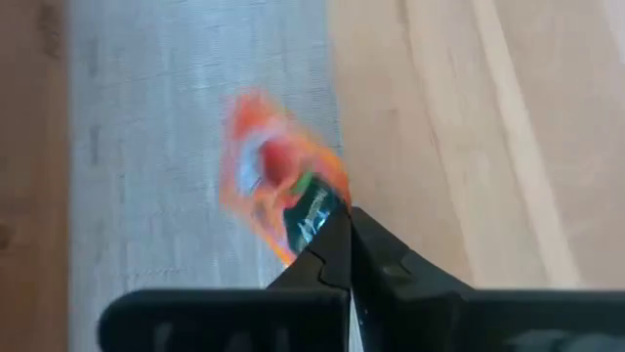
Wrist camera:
Input: The surface at (41, 89) — depth?
1: 0.168 m 2: 0.092 m
Output: 1
Input: What distance separates the surface at (324, 31) from the camera?
1: 0.172 m 2: 0.679 m 3: 0.341 m
Output: 1
Input: Estimate depth: the surface at (259, 38).
1: 0.176 m 2: 0.118 m 3: 0.393 m 4: 0.263 m
Output: 1
Input: Depth to the surface at (190, 200), please.
1: 0.086 m 2: 0.172 m 3: 0.043 m
Output: 2
Input: Tell me how far into the scene the surface at (566, 182) sits, measured from the camera.
1: 0.373 m 2: 0.150 m 3: 0.588 m 4: 0.237 m
Output: 2
Input: How far away from the viewer does the surface at (563, 109) sit?
1: 0.153 m 2: 0.087 m 3: 0.272 m 4: 0.049 m
Output: 1
Input: How far does the surface at (31, 24) lie from the point of view of this shot?
1: 0.677 m 2: 0.166 m 3: 0.336 m 4: 1.365 m
Output: 2
